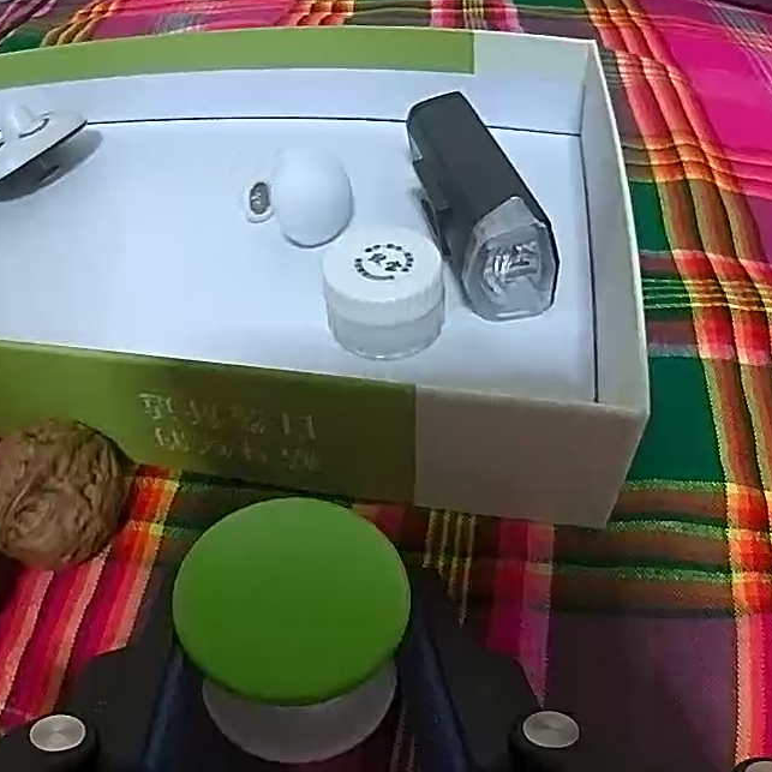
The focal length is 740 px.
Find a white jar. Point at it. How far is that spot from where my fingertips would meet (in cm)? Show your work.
Where the fingertips would meet: at (300, 609), depth: about 12.9 cm
White jar: at (383, 297), depth: about 15.0 cm
Forward = object depth - fingertip depth = 15.0 - 12.9 = 2.1 cm
Right of the fingertips: about 1.7 cm
Down from the fingertips: about -5.9 cm
Straight-line distance = sqrt(forward^2 + right^2 + down^2) = sqrt(2.1^2 + 1.7^2 + (-5.9)^2) = 6.5 cm
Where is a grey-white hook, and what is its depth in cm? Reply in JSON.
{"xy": [22, 154], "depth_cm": 21.6}
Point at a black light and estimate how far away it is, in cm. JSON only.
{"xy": [480, 199], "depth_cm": 15.5}
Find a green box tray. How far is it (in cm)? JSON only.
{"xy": [58, 392], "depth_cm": 14.1}
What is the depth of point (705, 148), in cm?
20.6
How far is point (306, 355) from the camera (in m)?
0.17
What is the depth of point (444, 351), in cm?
16.3
